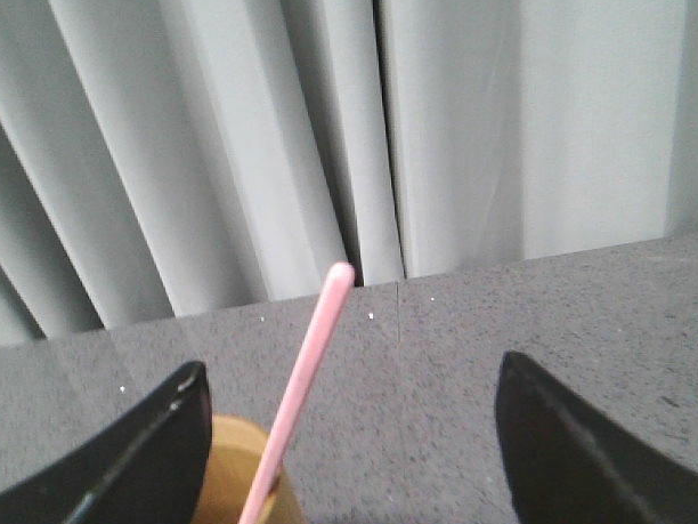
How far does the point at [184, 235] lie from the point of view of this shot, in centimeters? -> 54.4 centimeters
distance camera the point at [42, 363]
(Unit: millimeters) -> 554 millimeters
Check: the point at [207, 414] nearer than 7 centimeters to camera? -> No
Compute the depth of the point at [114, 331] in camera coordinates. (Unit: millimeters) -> 575 millimeters
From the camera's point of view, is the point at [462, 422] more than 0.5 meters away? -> No
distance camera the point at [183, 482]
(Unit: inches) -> 3.8 inches
